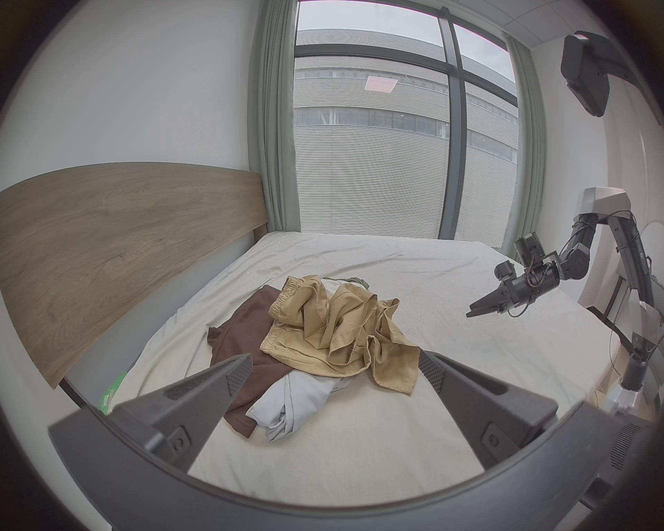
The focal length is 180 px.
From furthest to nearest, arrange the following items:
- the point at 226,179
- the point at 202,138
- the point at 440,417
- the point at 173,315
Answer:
the point at 226,179 > the point at 202,138 > the point at 173,315 > the point at 440,417

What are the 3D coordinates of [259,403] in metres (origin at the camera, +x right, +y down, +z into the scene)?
(-0.115, 0.216, 0.227)

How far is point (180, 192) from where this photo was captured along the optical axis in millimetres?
510

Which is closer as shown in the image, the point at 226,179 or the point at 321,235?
the point at 226,179

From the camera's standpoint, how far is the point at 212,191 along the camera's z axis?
698 millimetres

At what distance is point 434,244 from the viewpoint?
1.233 meters

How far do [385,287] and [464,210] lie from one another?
136.0cm

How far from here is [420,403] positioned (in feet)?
0.896

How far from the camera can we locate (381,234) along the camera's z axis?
1.551m

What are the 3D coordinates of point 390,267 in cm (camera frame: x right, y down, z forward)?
(27.9, 0.7, 83.9)

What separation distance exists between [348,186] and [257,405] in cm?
149.0

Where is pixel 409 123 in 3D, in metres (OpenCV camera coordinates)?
(0.647, -1.197, 1.188)

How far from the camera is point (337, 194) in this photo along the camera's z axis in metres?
1.425

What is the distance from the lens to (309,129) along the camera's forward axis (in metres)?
1.222

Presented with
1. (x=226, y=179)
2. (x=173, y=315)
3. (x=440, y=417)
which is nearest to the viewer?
(x=440, y=417)

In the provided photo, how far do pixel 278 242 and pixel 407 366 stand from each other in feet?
3.327

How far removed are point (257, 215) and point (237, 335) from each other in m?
1.034

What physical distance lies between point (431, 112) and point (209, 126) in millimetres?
1689

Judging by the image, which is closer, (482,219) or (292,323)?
(292,323)

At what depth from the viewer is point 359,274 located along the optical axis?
30.23 inches

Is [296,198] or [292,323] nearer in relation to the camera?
[292,323]

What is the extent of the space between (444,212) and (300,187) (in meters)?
1.319

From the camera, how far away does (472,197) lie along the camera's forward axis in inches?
51.71
